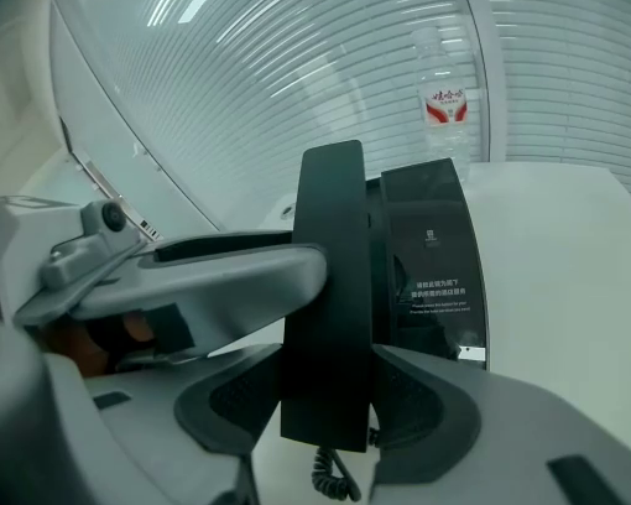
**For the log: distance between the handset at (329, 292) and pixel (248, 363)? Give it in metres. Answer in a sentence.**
The estimated distance from pixel (248, 363) to the handset at (329, 292) is 0.051 metres.

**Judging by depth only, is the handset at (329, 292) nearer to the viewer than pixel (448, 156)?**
yep

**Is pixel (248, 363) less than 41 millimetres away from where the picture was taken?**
nope

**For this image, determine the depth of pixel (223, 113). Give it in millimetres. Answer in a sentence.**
In camera coordinates, pixel (223, 113) has a depth of 409 millimetres.

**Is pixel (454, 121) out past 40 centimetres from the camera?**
nope

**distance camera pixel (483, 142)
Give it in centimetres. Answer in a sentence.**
The distance from the camera to pixel (483, 142) is 24.5 centimetres.

